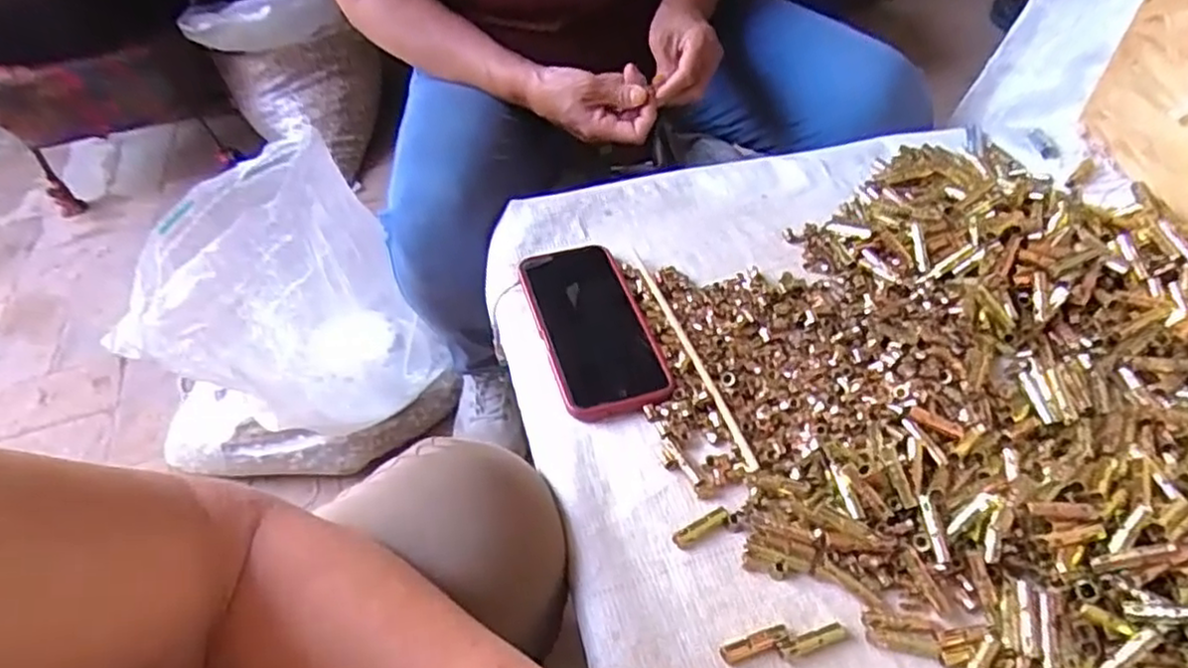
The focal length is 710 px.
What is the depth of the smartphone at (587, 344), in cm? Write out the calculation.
Edges: (567, 249), (626, 414)
Physical size across the view ~ 13.6 cm
Apparent size = sqrt((626 - 567)**2 + (414 - 249)**2) = 175 px
Depth = focal length * physical size / apparent size = 710 * 13.6 / 175 = 55.2 cm
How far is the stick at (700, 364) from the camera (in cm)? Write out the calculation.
Edges: (634, 251), (757, 471)
Physical size across the view ~ 18.9 cm
Apparent size = sqrt((757 - 634)**2 + (471 - 251)**2) = 252 px
Depth = focal length * physical size / apparent size = 710 * 18.9 / 252 = 53.2 cm
